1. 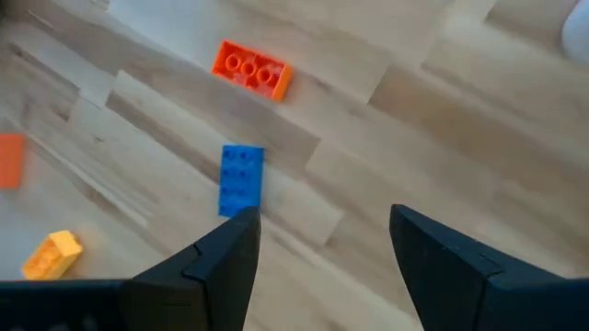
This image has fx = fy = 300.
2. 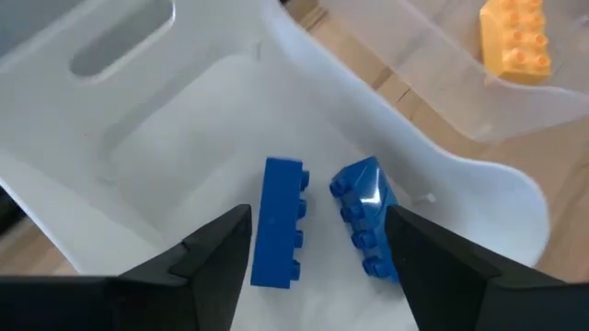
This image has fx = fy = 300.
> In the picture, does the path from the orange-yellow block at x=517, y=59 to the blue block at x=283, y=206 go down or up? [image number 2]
Down.
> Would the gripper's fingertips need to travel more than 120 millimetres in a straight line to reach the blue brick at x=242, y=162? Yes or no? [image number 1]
Yes.
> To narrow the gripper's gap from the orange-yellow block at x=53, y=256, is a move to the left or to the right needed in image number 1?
Left.
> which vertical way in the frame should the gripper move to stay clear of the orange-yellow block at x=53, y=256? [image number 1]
Up.
